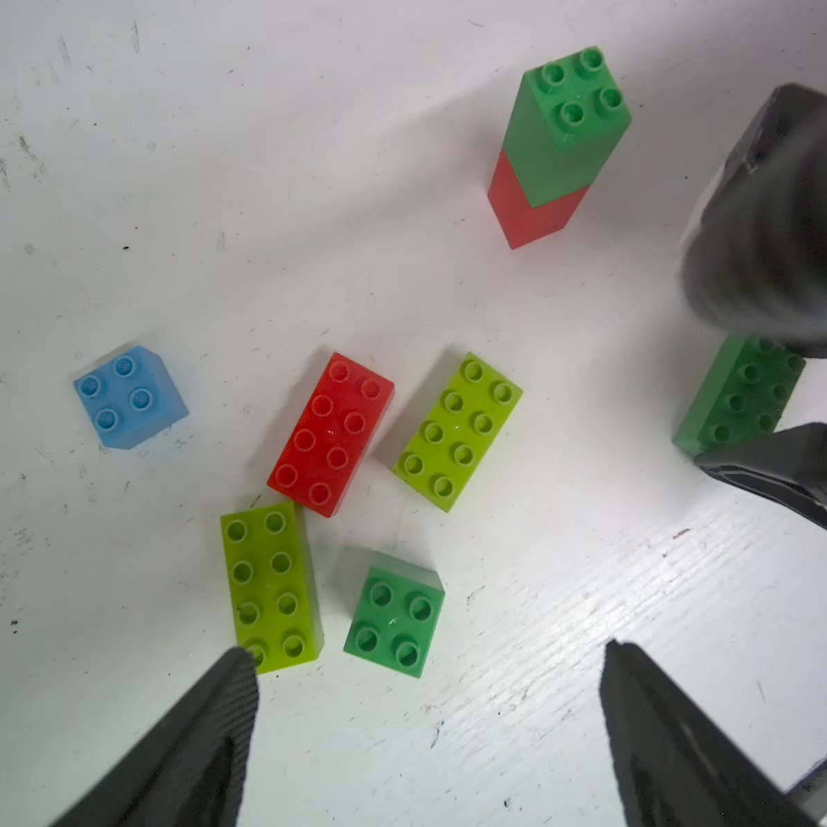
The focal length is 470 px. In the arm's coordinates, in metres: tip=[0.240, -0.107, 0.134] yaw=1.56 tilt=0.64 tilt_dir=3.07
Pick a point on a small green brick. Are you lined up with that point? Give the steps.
Small green brick: at (395, 615)
Going straight down, the gripper lands at: (426, 585)
Gap right in the picture ≈ -0.012 m
Gap up in the picture ≈ -0.010 m
Picture right, in the arm's axes = (cos(yaw), sin(yaw)) = (cos(1.56), sin(1.56)) = (0.011, 1.000)
Picture up, in the arm's axes = (-sin(yaw), cos(yaw)) = (-1.000, 0.011)
Move = gap right * picture right + gap up * picture up = -0.012 * (0.011, 1.000) + (-0.010) * (-1.000, 0.011) = (0.010, -0.012) m
New position = tip + move = (0.240, -0.107) + (0.010, -0.012) = (0.250, -0.119) m
Distance to move = sqrt(0.010^2 + (-0.012)^2) = 0.016 m
Lined up (within 0.02 m)? 0.016 < 0.02, so yes
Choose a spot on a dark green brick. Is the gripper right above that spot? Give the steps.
Dark green brick: at (737, 397)
Going straight down, the gripper lands at: (426, 585)
Gap right in the picture ≈ 0.146 m
Gap up in the picture ≈ 0.074 m
Picture right, in the arm's axes = (cos(yaw), sin(yaw)) = (cos(1.56), sin(1.56)) = (0.011, 1.000)
Picture up, in the arm's axes = (-sin(yaw), cos(yaw)) = (-1.000, 0.011)
Move = gap right * picture right + gap up * picture up = 0.146 * (0.011, 1.000) + 0.074 * (-1.000, 0.011) = (-0.072, 0.147) m
New position = tip + move = (0.240, -0.107) + (-0.072, 0.147) = (0.168, 0.040) m
Distance to move = sqrt((-0.072)^2 + 0.147^2) = 0.164 m
Lined up (within 0.02 m)? 0.164 >= 0.02, so no
